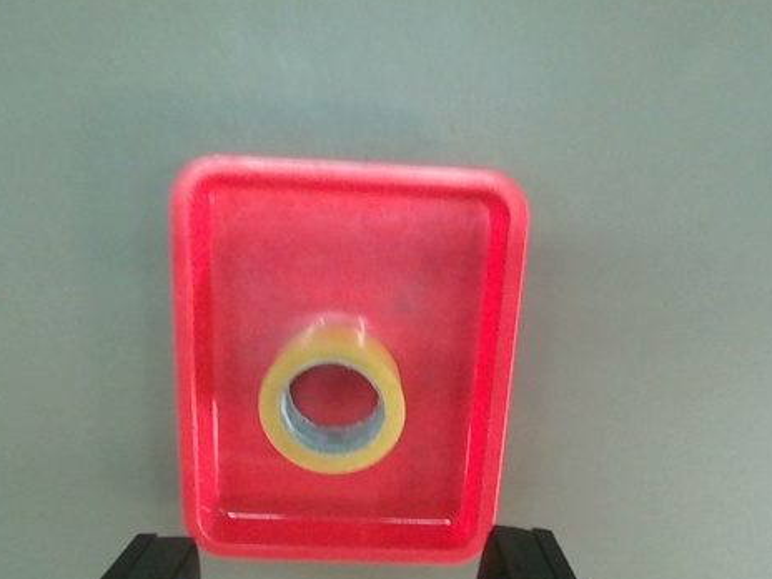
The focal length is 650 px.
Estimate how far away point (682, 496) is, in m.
0.58
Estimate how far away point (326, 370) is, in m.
0.54
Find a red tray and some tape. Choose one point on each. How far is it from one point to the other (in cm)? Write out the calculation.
Red tray: pixel (378, 262), depth ~ 51.8 cm
Tape: pixel (350, 446), depth ~ 52.4 cm
Difference in the image plane ~ 15.1 cm
Depth difference = 52.4 - 51.8 = 0.6 cm
Total distance = sqrt(difference in the image plane**2 + depth difference**2) = sqrt(15.1**2 + 0.6**2) = 15.1 cm
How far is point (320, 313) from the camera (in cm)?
52.8
